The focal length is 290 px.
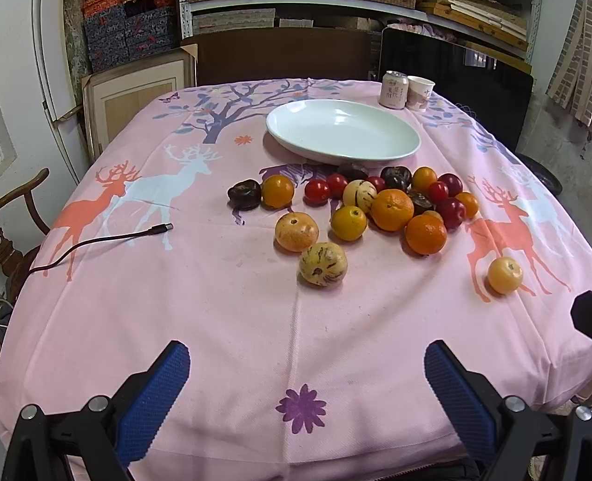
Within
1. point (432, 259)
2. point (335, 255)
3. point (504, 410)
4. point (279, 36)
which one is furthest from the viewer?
point (279, 36)

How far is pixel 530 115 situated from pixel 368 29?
1.097 metres

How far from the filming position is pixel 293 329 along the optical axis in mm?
226

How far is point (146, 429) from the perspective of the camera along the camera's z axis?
6.5cm

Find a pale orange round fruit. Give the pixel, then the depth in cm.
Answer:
[297, 233], 27.3 cm

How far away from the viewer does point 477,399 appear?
64 millimetres

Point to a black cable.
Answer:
(103, 239)

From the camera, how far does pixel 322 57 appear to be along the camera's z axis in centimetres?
117.2

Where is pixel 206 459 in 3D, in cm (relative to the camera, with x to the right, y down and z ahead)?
(-6.3, 14.5, 14.4)

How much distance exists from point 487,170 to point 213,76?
124.0 centimetres

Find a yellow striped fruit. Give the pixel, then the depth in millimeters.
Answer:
(323, 264), 240 millimeters

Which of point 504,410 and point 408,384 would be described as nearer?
point 504,410

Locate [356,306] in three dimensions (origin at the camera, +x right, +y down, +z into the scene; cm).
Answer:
(5.3, 5.8, 24.5)

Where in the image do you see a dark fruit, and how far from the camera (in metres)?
(244, 193), 0.328 metres

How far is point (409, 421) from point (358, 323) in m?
0.094

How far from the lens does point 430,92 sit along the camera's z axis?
1.940ft

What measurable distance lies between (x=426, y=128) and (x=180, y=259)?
553 mm

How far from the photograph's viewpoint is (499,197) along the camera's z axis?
1.250ft

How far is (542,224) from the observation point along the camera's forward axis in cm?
33.9

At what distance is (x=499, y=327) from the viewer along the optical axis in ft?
0.712

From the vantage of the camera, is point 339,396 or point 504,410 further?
point 339,396
